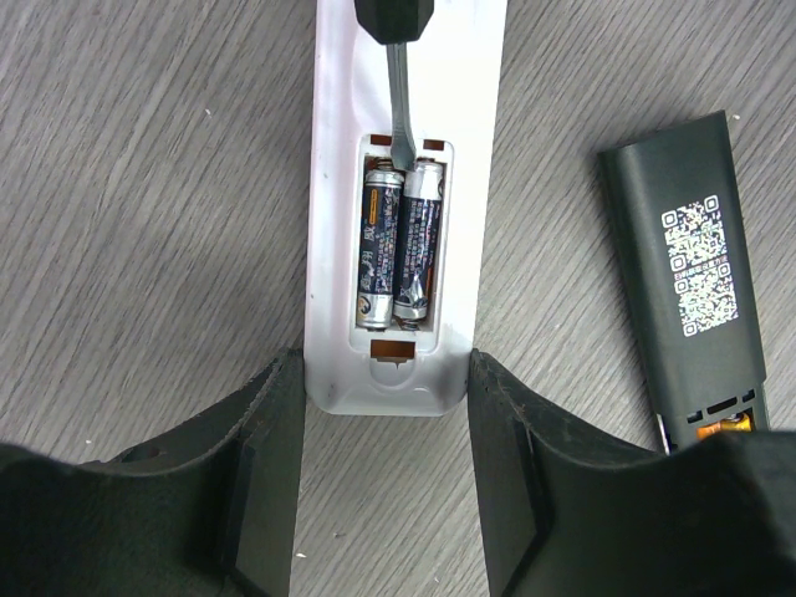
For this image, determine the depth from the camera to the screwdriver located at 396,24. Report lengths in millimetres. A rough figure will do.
About 82mm from the camera.

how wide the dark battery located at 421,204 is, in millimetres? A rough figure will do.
I'd say 10mm.

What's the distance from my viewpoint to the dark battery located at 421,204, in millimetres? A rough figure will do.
Roughly 129mm from the viewpoint.

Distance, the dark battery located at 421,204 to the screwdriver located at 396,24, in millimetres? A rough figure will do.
roughly 52mm

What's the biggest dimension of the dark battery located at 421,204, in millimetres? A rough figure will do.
45mm.

